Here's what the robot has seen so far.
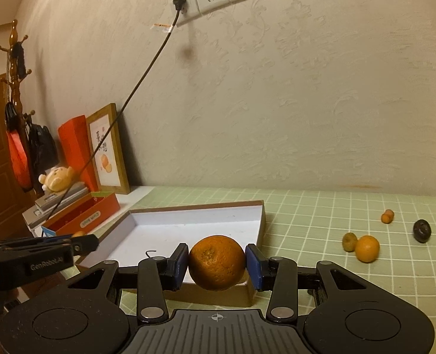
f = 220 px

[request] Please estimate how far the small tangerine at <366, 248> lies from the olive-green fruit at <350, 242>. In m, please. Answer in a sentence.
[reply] A straight line from the small tangerine at <366, 248> to the olive-green fruit at <350, 242> would be 0.035 m long.
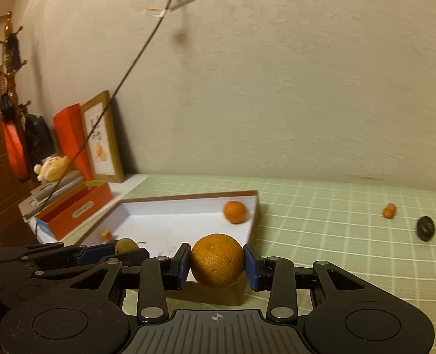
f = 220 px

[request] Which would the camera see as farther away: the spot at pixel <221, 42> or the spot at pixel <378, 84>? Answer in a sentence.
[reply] Comparing the spot at pixel <221, 42> with the spot at pixel <378, 84>, the object at greater depth is the spot at pixel <221, 42>.
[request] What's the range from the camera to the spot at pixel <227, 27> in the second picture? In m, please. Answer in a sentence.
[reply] Seen from the camera, the spot at pixel <227, 27> in the second picture lies at a depth of 0.431 m.
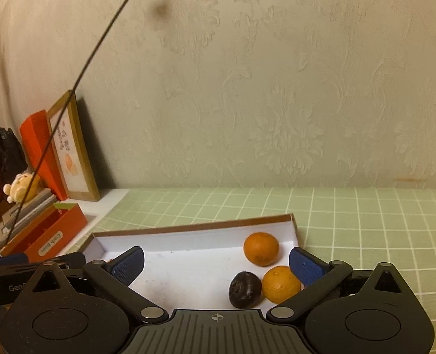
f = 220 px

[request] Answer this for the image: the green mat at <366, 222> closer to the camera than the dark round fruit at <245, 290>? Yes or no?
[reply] No.
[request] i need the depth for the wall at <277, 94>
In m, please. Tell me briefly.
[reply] The wall at <277, 94> is at a depth of 0.346 m.
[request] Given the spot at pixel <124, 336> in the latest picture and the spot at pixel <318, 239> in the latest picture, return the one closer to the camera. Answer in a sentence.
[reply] Between the spot at pixel <124, 336> in the latest picture and the spot at pixel <318, 239> in the latest picture, the lens is nearest to the spot at pixel <124, 336> in the latest picture.
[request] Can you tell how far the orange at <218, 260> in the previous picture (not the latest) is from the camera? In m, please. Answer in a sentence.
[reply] Along the camera's viewing axis, the orange at <218, 260> in the previous picture (not the latest) is 0.114 m out.
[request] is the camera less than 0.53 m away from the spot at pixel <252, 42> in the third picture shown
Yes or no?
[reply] Yes.
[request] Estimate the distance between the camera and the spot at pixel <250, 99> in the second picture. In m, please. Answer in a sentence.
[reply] The distance between the lens and the spot at pixel <250, 99> in the second picture is 0.489 m.
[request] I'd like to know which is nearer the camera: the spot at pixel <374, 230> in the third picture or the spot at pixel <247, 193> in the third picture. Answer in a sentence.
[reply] Between the spot at pixel <374, 230> in the third picture and the spot at pixel <247, 193> in the third picture, the one more in the foreground is the spot at pixel <374, 230> in the third picture.
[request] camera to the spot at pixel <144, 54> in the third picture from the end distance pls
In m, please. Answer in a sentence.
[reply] The distance between the lens and the spot at pixel <144, 54> in the third picture from the end is 0.606 m.
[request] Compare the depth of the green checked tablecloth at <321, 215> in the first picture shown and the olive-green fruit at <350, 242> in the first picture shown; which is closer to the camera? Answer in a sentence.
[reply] Between the green checked tablecloth at <321, 215> in the first picture shown and the olive-green fruit at <350, 242> in the first picture shown, the lens is nearest to the olive-green fruit.
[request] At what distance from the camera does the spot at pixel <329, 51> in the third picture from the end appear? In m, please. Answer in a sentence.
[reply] The spot at pixel <329, 51> in the third picture from the end sits 0.372 m from the camera.
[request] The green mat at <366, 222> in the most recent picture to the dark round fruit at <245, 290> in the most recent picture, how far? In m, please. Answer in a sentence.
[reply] In the real scene, the green mat at <366, 222> in the most recent picture and the dark round fruit at <245, 290> in the most recent picture are separated by 0.198 m, point to point.
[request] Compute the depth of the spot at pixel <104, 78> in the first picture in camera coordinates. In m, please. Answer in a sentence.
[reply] The distance between the lens and the spot at pixel <104, 78> in the first picture is 0.746 m.
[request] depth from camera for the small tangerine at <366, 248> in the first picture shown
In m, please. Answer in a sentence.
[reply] The small tangerine at <366, 248> in the first picture shown is at a depth of 0.247 m.
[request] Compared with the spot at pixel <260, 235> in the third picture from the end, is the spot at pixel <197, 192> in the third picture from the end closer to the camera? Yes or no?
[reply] No.
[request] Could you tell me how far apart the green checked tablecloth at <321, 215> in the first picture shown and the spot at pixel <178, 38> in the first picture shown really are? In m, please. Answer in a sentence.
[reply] The real-world distance between the green checked tablecloth at <321, 215> in the first picture shown and the spot at pixel <178, 38> in the first picture shown is approximately 0.576 m.
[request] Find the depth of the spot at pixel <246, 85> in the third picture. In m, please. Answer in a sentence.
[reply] The distance between the lens and the spot at pixel <246, 85> in the third picture is 0.361 m.
